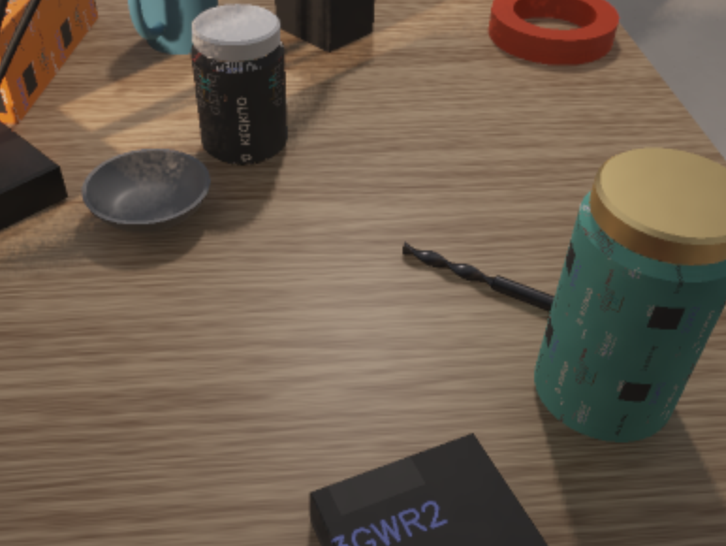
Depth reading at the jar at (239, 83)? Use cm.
54.0

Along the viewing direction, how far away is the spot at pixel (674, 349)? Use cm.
36.7

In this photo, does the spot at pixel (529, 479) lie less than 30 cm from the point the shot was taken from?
Nope

